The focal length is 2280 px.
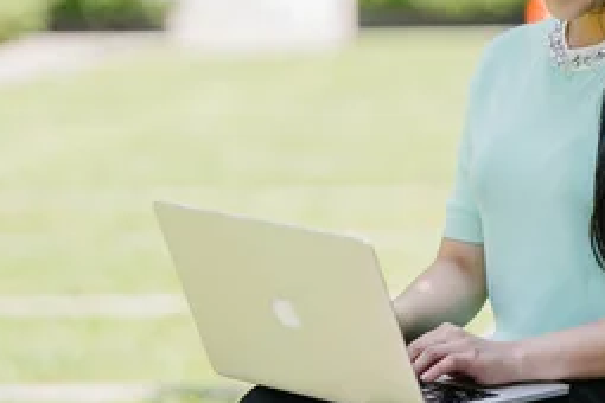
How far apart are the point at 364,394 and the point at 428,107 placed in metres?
14.0

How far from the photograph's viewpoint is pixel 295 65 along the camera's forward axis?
22.7 m

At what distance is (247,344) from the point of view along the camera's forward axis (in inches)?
153

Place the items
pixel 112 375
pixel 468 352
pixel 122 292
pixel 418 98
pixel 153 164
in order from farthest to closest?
pixel 418 98 > pixel 153 164 > pixel 122 292 > pixel 112 375 > pixel 468 352

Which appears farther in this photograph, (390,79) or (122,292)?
(390,79)

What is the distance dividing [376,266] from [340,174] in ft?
32.8

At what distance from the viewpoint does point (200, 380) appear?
759 cm

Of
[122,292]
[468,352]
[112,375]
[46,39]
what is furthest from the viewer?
[46,39]

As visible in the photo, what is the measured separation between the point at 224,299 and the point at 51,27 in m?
24.2

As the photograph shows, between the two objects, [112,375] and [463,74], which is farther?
[463,74]

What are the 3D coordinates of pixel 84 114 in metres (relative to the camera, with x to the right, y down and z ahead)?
(-1.68, -0.67, 17.63)

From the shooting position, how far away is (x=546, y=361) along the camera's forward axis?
3.81 metres

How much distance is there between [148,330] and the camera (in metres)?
8.57

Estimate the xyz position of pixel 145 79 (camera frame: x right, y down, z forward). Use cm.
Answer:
(-145, -113, 2116)

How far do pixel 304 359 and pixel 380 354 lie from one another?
0.22m

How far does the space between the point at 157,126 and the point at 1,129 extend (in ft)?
3.74

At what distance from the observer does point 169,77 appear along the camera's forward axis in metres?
21.5

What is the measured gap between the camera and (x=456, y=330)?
3.85 metres

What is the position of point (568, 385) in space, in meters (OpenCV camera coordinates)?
(0.45, 0.31, 3.83)

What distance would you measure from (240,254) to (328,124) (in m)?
12.7

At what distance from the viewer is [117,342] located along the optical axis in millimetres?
8344

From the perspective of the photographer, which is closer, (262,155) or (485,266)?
(485,266)

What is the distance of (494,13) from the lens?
27.2 metres
